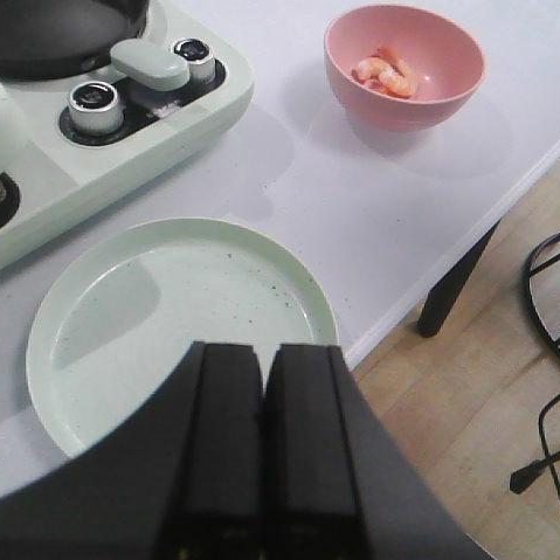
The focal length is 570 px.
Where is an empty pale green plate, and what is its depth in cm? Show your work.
Position in the image: (174, 316)
Opposite edges: (26, 372), (301, 263)
Apparent size = sqrt((301 - 26)**2 + (372 - 263)**2) = 296 px
True size ~ 18.0 cm
Depth = focal length * true size / apparent size = 570 * 18.0 / 296 = 34.7 cm
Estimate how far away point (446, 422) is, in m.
1.156
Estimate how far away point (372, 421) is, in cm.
8.9
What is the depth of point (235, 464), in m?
0.079
